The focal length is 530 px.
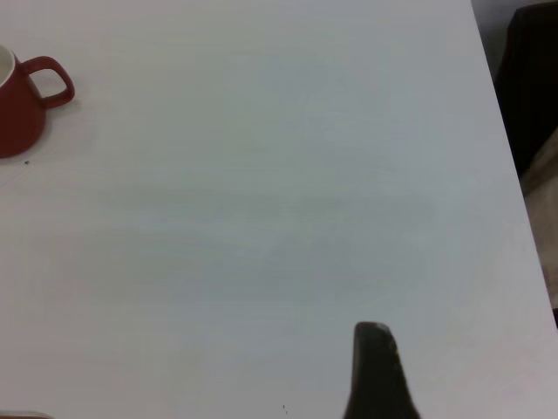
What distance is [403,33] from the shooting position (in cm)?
66.4

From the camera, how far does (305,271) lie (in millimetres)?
499

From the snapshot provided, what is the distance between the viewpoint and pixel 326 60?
0.64 metres

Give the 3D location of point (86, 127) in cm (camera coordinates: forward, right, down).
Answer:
(56.9, -20.0, -9.2)

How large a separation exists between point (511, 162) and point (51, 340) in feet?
1.60

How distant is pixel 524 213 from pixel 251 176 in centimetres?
28.0

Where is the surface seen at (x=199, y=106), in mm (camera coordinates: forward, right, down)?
(591, -83, -119)

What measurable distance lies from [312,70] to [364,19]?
0.11 meters

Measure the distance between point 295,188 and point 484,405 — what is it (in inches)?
10.26

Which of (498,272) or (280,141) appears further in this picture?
(280,141)

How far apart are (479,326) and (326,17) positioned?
41.5 cm

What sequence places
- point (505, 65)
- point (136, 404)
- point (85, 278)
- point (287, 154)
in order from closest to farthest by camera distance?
point (136, 404)
point (85, 278)
point (287, 154)
point (505, 65)

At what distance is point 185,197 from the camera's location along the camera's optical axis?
0.53 metres

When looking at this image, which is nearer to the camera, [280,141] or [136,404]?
[136,404]

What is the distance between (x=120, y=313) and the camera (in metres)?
0.47

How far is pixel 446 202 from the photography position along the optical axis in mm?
544

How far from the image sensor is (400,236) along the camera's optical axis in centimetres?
52.2

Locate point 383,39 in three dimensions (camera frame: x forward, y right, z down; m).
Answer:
(0.657, 0.134, -0.215)

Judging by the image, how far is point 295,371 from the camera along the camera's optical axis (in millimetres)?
453

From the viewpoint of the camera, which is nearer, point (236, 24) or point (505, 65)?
point (236, 24)

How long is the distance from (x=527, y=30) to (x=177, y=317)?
766 millimetres

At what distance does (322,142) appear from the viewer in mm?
575

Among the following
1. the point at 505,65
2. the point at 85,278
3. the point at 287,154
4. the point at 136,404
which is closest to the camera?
the point at 136,404
